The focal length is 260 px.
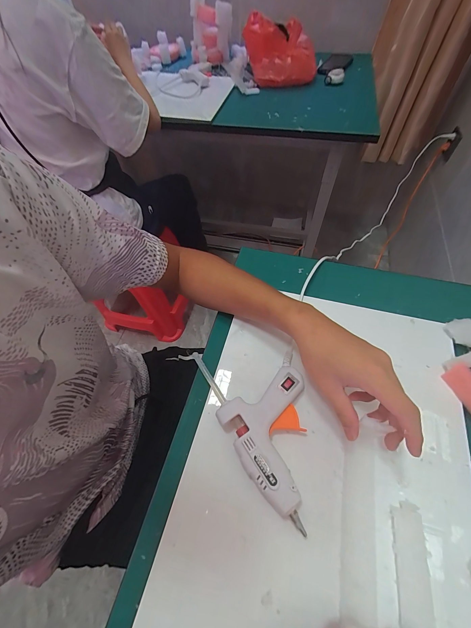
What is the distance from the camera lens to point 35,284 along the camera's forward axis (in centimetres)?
21.7

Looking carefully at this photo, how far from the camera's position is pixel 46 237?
0.22 m

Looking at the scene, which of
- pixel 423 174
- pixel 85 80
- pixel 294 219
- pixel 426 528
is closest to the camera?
pixel 426 528

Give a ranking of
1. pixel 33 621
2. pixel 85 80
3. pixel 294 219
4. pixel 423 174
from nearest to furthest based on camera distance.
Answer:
pixel 85 80
pixel 33 621
pixel 423 174
pixel 294 219

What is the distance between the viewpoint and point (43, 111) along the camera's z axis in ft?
1.64

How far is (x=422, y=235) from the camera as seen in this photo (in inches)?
52.62

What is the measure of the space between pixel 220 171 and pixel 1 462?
4.992 ft

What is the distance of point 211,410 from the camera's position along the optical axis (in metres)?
0.31

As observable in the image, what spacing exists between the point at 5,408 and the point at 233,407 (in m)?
0.20

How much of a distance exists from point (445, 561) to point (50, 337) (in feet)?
1.40

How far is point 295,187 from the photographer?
1213mm

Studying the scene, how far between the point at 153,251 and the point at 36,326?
149mm

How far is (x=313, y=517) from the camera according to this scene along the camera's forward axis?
0.838 ft

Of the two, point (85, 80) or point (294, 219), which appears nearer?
point (85, 80)

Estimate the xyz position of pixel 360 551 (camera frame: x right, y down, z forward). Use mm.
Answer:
(118, 225, 237)

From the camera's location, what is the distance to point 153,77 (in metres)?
0.86

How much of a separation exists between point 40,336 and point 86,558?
0.38m

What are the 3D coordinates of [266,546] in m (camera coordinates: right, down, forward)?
(0.030, 0.226, 0.245)

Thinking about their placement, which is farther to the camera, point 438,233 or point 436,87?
point 438,233

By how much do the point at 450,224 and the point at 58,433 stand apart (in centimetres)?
166.0

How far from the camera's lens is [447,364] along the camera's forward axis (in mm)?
319

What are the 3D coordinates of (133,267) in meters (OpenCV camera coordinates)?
(-0.122, -0.055, 0.308)

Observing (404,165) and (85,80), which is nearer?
(85,80)
